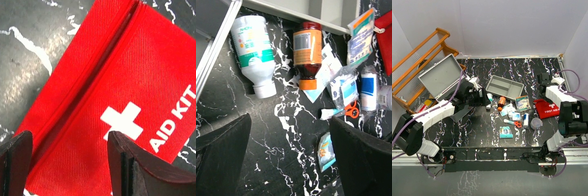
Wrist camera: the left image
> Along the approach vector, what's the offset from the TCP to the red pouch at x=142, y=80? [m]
0.042 metres
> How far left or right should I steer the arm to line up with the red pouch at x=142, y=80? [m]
right: 0.056 metres
